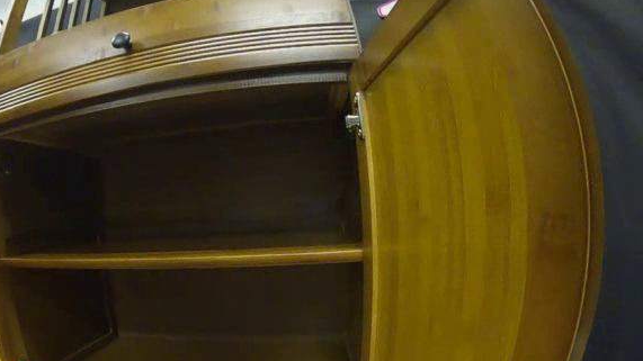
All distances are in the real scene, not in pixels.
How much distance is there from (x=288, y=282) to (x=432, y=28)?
0.709 metres

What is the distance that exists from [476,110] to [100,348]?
88.5cm

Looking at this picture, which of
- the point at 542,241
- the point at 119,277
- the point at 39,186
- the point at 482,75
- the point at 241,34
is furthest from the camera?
the point at 119,277

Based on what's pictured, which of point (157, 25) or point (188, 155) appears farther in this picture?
point (188, 155)

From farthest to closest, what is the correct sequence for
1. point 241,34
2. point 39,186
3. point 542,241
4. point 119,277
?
point 119,277, point 39,186, point 241,34, point 542,241

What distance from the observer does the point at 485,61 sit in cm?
15.4

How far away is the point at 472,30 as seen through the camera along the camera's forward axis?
15.8 cm

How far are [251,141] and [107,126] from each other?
344 mm

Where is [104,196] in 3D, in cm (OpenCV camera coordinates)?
(-52.8, 3.2, 76.8)

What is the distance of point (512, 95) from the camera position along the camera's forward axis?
138 millimetres

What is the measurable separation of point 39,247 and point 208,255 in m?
0.406

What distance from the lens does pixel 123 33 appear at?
38.8cm

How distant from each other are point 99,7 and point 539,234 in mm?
1229

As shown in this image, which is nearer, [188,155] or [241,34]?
[241,34]

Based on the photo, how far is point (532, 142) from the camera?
0.129m

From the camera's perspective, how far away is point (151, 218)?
2.523 feet

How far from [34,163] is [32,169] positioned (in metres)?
0.016

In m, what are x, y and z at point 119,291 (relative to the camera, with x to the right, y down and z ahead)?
(-0.500, 0.315, 0.762)

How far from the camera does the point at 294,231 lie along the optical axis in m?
0.780

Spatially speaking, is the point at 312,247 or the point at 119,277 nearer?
the point at 312,247

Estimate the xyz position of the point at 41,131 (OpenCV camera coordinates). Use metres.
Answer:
(-0.442, -0.111, 0.452)

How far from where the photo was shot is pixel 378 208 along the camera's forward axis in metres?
0.355

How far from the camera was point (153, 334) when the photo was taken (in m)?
0.754
